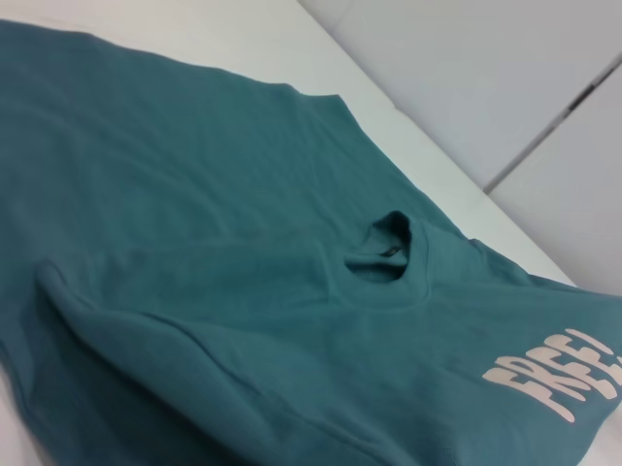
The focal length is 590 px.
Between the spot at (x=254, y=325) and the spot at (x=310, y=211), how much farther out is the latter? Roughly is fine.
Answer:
0.14 metres
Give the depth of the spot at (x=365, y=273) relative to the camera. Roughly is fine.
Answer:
0.45 metres
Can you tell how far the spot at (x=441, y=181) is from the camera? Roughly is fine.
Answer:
0.79 metres
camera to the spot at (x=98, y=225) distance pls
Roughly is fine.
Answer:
0.31 metres
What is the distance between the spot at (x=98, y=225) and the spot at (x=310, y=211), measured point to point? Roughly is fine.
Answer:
0.19 metres
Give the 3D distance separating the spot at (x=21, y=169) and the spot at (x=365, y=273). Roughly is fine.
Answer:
0.25 metres
